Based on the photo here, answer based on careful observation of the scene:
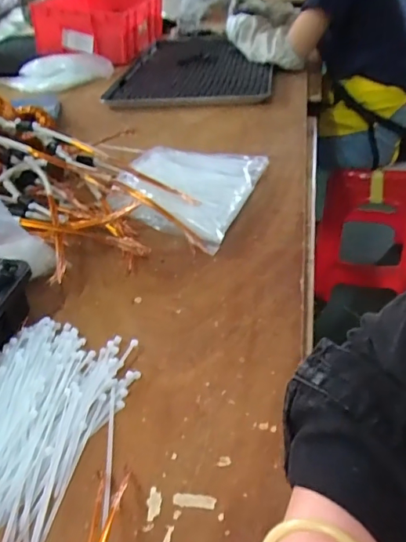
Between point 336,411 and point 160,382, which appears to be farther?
point 160,382

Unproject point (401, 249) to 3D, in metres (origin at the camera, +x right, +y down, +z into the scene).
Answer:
(0.786, -0.088, 1.881)

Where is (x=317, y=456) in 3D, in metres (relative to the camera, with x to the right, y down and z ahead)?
(0.069, 0.112, 0.292)

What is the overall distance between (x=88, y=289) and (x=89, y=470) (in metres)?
0.235

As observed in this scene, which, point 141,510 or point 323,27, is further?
point 323,27

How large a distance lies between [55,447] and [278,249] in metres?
0.352

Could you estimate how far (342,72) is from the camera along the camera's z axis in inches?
53.61

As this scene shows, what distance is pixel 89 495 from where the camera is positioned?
0.375 metres

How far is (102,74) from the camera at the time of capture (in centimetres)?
126.7

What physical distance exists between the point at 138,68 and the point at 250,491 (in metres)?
1.123

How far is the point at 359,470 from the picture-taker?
0.912 ft

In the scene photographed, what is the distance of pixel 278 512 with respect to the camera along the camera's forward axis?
1.163ft

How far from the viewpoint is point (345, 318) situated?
1.560m

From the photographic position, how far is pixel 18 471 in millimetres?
384

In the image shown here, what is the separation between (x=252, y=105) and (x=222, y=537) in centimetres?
86.3

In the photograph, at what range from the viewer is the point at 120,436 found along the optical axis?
413mm

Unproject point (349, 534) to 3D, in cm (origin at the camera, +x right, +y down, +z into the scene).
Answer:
(7.7, 13.8, 25.5)

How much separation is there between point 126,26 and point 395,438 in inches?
54.50

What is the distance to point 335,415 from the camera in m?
0.299

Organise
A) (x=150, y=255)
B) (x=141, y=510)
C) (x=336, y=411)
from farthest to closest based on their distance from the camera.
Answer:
(x=150, y=255)
(x=141, y=510)
(x=336, y=411)

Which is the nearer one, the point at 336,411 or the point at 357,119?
the point at 336,411

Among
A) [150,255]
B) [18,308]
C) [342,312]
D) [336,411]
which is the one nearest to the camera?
[336,411]

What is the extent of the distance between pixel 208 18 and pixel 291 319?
1.669 meters
